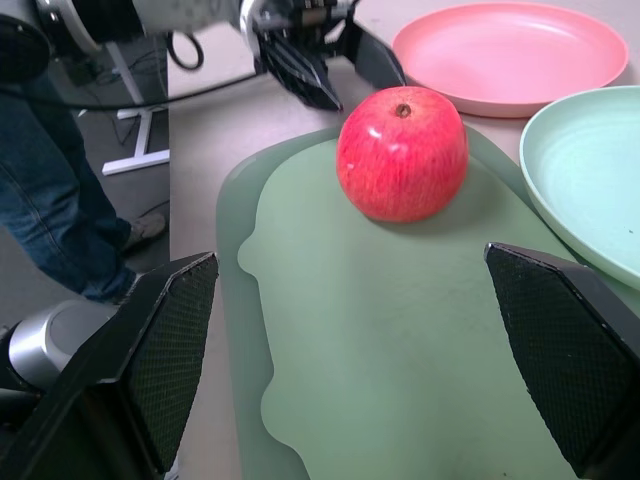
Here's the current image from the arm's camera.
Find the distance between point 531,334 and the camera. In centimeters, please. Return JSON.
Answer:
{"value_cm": 8.0}
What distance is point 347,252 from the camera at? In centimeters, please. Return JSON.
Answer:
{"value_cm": 23.7}
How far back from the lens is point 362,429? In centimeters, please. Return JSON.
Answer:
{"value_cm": 17.3}
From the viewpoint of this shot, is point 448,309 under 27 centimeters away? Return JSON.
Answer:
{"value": true}
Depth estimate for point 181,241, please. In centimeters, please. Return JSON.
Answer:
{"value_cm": 26.5}
